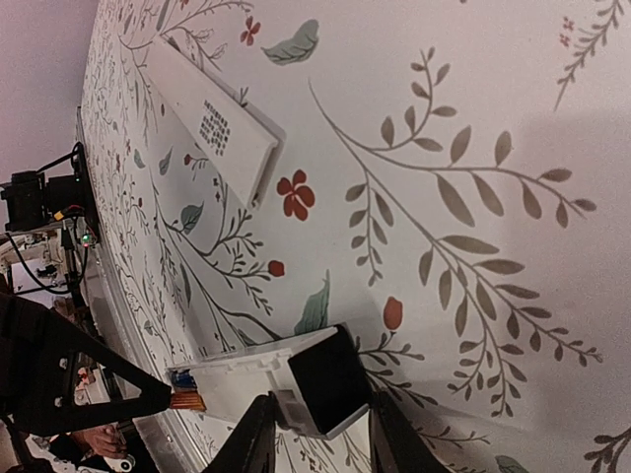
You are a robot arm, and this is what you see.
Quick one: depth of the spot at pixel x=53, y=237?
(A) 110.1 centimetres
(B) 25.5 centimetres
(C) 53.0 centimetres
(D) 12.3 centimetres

(A)

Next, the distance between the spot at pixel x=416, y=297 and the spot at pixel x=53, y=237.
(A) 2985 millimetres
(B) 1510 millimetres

(B)

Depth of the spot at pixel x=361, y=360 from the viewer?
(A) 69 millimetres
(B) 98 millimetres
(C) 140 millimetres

(B)

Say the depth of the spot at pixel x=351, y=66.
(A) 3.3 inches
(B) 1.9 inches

(A)

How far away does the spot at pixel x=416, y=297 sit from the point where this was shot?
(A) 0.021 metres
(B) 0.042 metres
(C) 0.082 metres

(C)

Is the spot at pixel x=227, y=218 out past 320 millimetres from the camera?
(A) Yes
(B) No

(B)

